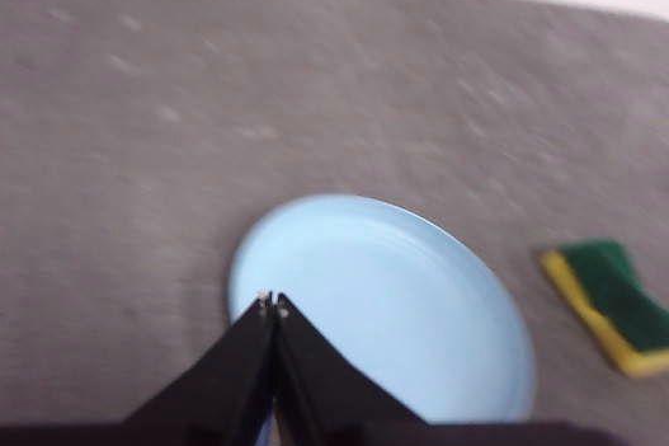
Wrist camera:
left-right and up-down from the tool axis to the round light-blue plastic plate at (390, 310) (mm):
right by 80 / down by 138
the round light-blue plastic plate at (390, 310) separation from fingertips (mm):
276
